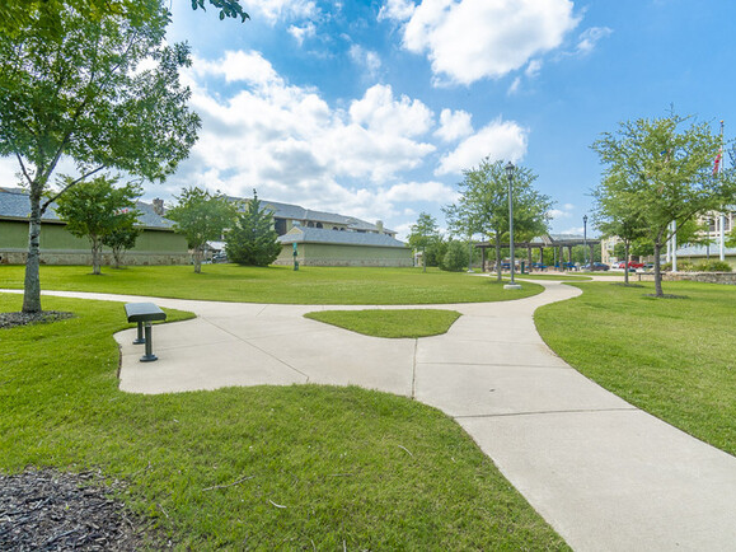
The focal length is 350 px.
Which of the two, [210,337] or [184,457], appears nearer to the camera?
[184,457]

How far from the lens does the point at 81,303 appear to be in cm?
1036

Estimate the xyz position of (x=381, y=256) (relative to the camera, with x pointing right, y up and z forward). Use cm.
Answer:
(205, 295, 5300)

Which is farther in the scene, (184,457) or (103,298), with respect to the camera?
(103,298)

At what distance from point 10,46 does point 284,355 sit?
8.69m

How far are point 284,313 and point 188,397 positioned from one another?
224 inches

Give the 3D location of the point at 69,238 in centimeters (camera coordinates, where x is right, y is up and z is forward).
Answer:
(-2455, 307, 2854)

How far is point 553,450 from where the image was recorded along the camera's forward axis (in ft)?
9.26

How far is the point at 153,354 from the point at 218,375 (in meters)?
1.61

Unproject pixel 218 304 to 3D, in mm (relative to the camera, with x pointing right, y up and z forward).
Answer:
(-4742, -905, 11030)

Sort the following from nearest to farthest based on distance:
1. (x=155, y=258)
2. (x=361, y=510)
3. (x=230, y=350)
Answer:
(x=361, y=510) < (x=230, y=350) < (x=155, y=258)

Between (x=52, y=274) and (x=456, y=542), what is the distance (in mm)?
26921

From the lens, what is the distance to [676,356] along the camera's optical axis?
5.53 meters

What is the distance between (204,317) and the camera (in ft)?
28.4

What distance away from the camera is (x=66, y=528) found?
187 cm

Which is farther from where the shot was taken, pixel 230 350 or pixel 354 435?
pixel 230 350

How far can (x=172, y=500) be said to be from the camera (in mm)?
2089

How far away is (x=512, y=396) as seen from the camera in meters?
3.91

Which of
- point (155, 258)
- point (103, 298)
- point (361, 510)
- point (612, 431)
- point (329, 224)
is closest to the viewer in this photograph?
point (361, 510)

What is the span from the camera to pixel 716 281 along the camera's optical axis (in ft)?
79.9

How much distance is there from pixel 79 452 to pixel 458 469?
280cm

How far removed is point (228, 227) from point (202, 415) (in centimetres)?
2770

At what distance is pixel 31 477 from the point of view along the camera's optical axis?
7.52 feet
